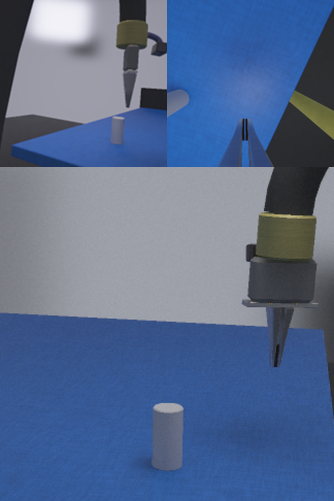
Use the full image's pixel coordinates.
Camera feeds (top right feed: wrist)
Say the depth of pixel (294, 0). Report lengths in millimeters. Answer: around 231mm
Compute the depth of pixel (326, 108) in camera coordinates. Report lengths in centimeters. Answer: around 52.2cm
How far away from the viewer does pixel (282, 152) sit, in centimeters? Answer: around 130.4cm
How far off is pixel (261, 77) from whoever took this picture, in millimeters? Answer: around 251mm
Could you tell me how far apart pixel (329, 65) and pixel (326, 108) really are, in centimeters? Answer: around 83.4cm
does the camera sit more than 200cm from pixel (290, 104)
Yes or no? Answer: no
